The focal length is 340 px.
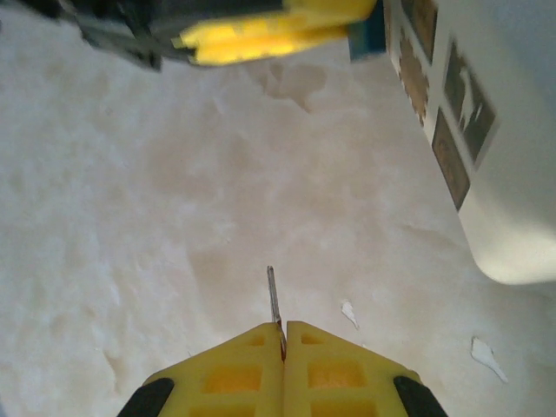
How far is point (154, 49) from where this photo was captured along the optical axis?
0.105 metres

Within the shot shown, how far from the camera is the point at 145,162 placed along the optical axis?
230 mm

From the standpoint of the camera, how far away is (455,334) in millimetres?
130

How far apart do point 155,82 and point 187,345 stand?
0.605ft

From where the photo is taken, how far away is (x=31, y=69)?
33.8cm

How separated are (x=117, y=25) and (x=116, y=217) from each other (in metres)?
0.159

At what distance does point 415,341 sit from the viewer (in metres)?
0.135

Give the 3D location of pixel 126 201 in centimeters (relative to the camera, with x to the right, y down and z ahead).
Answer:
(-10.1, -0.7, 22.7)

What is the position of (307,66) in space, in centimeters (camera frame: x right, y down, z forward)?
(1.7, -8.4, 19.6)

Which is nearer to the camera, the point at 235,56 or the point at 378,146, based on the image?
the point at 235,56

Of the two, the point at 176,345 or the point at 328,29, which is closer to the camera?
the point at 328,29

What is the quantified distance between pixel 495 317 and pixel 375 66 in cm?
13.0

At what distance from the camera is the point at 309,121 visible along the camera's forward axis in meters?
0.185

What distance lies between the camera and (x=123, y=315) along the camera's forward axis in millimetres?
201

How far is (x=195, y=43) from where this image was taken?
0.358 feet

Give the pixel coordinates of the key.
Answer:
(273, 295)

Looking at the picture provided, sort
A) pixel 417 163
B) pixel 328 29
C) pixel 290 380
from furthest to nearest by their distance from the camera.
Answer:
pixel 417 163, pixel 328 29, pixel 290 380

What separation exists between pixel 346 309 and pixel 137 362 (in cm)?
12.1
